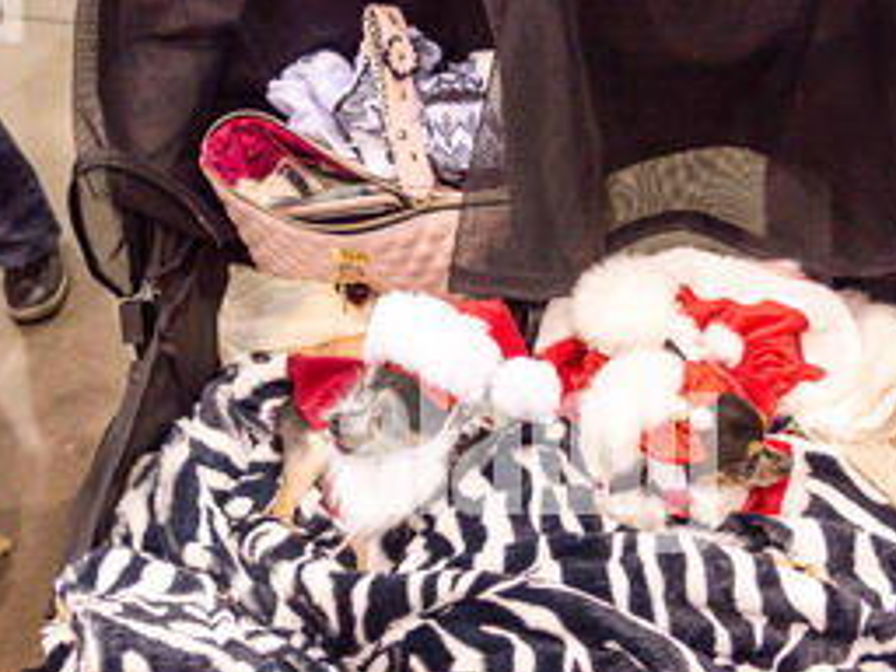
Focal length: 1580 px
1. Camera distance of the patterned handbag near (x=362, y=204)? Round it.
5 ft
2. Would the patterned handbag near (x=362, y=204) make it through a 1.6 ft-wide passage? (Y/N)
Y
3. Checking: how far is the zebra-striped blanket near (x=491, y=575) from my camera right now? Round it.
4 ft
